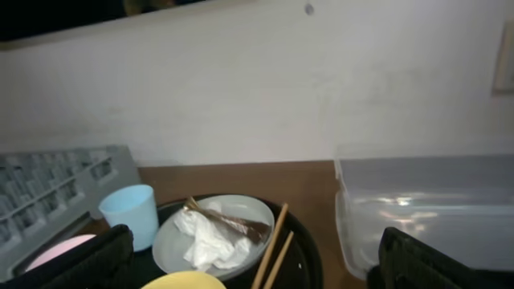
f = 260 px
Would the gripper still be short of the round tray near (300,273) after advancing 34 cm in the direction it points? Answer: No
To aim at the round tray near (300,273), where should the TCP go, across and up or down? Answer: Right 6 cm and down 21 cm
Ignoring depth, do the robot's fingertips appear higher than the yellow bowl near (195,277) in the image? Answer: Yes
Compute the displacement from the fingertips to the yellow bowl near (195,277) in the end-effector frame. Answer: Left 7 cm, down 18 cm and forward 13 cm
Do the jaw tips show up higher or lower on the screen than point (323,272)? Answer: Higher
